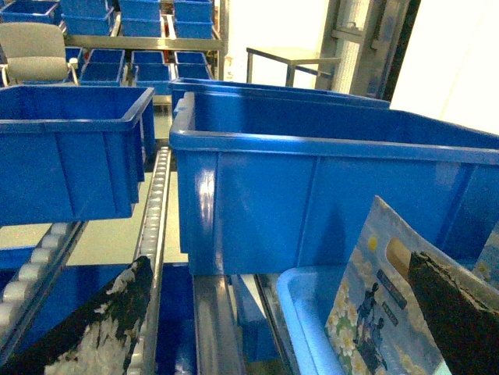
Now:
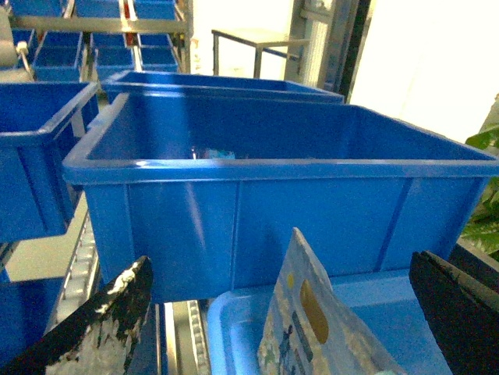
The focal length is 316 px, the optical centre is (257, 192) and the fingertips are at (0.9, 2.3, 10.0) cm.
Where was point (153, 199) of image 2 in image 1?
[240, 168]
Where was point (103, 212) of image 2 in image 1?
[195, 178]
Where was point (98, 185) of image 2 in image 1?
[197, 151]
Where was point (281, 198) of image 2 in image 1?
[352, 176]
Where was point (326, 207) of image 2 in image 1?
[393, 188]
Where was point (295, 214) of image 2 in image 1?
[364, 193]
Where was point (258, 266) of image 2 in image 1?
[324, 245]
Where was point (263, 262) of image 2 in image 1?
[329, 240]
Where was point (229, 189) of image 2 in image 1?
[307, 164]
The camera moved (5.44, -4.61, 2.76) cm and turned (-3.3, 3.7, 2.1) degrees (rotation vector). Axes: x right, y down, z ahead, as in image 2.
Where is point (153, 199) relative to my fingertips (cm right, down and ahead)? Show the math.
Match in image 1: (240, 168)
Lens distortion: small
Without the rotation = (240, 168) rotated by (3.3, -3.7, -2.1) degrees = (218, 150)
Parallax in x = 218 - 153 = 65 px
Pixels from centre = 218 - 257 = -39 px
Depth = (focal length * move right - pixels from centre * move ahead) / parallax = (316 * 5.44 - (-39) * 2.76) / 65 = (1719.04 - (-107.64)) / 65 = 1826.68 / 65 = 28.1 cm
Right of the camera = (x - centre x) * depth / focal length = (153 - 257) * 28.1 / 316 = -9.2 cm
Down from the camera = (y - centre y) * depth / focal length = (199 - 192) * 28.1 / 316 = 0.6 cm
From the fingertips = (right, down, depth) - fingertips = (-9.2, 0.6, 28.1) - (0.9, 2.3, 10.0) = (-10.1, -1.7, 18.1) cm
Between the fingers? no
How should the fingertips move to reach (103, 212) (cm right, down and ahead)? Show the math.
Match in image 1: (195, 178)
Lens distortion: small
Without the rotation = (195, 178) rotated by (3.3, -3.7, -2.1) degrees = (172, 162)
Parallax in x = 172 - 103 = 69 px
Pixels from centre = 172 - 257 = -85 px
Depth = (focal length * move right - pixels from centre * move ahead) / parallax = (316 * 5.44 - (-85) * 2.76) / 69 = (1719.04 - (-234.6)) / 69 = 1953.64 / 69 = 28.3 cm
Right of the camera ≈ -14.0 cm
Down from the camera ≈ 1.8 cm
From the fingertips = (right, down, depth) - fingertips = (-14.0, 1.8, 28.3) - (0.9, 2.3, 10.0) = (-14.9, -0.5, 18.3) cm
Between the fingers? no
